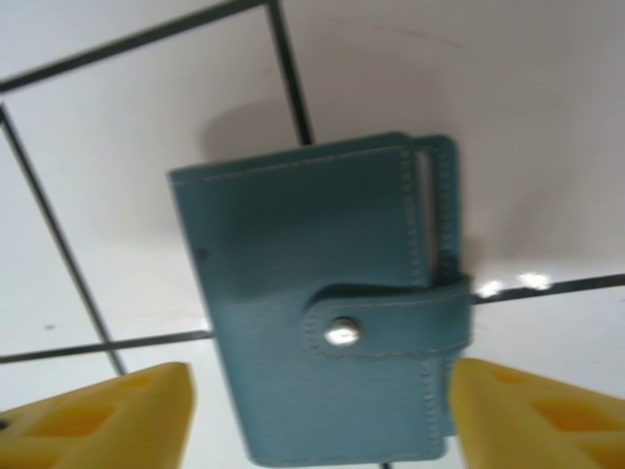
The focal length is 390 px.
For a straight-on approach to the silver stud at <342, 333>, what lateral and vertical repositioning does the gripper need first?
Right: 0.006m; up: 0.000m.

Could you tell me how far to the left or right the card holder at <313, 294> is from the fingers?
Left: 0.002m.

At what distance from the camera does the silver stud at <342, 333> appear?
~0.108m.

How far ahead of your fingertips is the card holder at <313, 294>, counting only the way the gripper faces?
~0.020m.

